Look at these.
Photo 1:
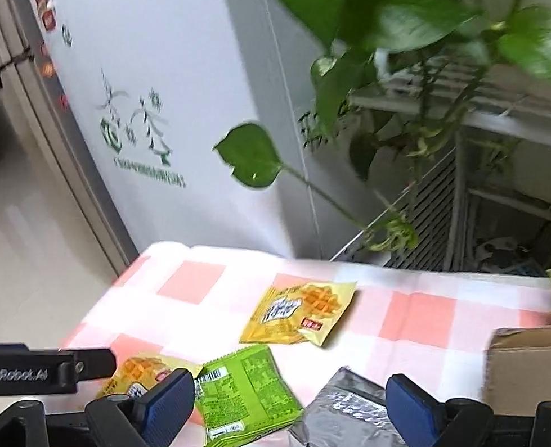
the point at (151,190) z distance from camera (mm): 584
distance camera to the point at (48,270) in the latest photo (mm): 1102
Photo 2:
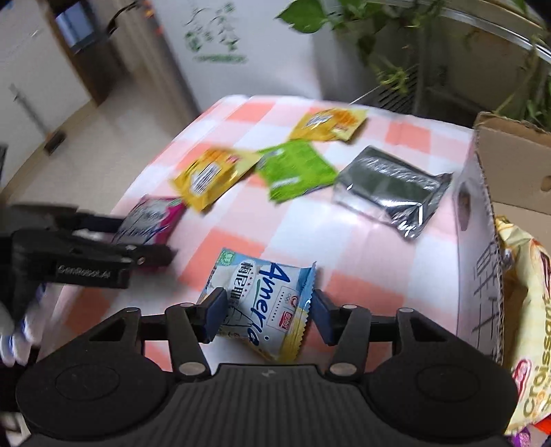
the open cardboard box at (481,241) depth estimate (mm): 113
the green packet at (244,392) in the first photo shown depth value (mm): 266
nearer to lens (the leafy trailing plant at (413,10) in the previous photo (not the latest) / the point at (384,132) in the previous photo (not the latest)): leafy trailing plant at (413,10) in the previous photo (not the latest)
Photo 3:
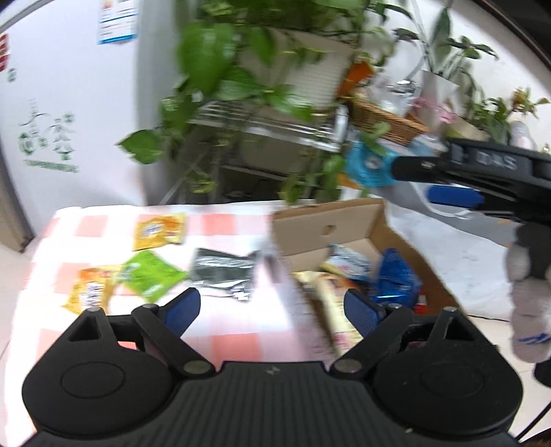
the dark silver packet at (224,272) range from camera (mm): 298
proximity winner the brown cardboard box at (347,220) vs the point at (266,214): brown cardboard box at (347,220)
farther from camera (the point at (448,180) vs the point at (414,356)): point at (448,180)
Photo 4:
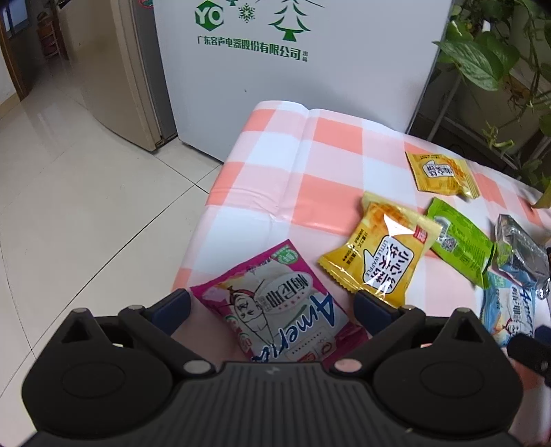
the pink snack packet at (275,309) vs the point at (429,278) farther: point at (429,278)
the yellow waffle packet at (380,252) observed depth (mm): 160
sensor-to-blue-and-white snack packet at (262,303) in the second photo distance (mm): 148
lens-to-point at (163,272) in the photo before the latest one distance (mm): 302
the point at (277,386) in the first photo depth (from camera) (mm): 268
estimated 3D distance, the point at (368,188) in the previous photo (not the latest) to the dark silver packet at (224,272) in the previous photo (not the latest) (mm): 334
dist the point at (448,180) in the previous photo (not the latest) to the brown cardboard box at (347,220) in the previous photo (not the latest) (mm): 241
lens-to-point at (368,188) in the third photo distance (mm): 480
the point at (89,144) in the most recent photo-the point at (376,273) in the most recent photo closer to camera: point at (376,273) in the most recent photo
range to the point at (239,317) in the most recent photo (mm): 133
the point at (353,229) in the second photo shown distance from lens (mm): 192
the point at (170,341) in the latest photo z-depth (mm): 72
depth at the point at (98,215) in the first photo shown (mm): 833
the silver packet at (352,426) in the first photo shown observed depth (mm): 210
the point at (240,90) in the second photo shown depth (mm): 464
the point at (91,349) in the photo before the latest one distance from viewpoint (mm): 54
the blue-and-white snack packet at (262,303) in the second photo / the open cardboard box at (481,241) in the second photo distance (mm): 140
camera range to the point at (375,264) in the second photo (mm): 172
